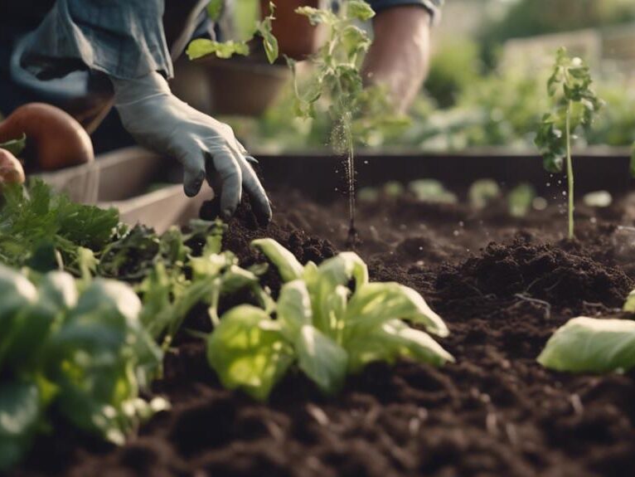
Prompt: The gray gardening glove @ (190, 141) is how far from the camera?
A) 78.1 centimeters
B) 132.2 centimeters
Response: B

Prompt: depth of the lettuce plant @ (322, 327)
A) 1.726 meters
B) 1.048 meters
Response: B

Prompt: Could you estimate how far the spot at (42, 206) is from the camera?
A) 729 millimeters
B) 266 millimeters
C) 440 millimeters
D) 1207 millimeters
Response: D

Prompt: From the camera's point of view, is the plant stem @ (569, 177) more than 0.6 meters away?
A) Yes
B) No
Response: A

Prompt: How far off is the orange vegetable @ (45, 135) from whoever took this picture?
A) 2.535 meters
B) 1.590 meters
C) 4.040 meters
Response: B

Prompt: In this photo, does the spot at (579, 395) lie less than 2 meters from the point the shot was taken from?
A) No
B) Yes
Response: B

